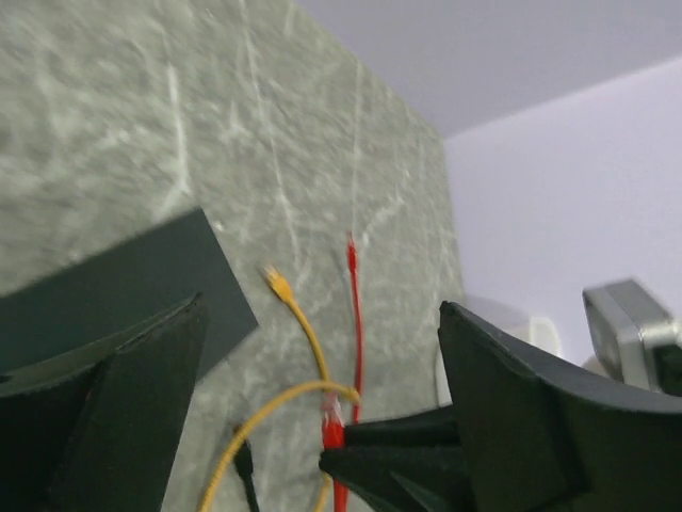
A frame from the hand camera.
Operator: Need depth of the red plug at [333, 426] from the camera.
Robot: About 21.8cm from the camera.
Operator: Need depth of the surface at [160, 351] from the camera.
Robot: About 11.1cm from the camera.
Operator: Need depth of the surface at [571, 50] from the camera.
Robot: About 63.8cm from the camera.
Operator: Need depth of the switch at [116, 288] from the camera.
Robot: About 23.1cm from the camera.
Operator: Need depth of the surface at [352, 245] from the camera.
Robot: About 49.2cm from the camera.
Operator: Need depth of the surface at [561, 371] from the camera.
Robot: About 8.5cm from the camera.
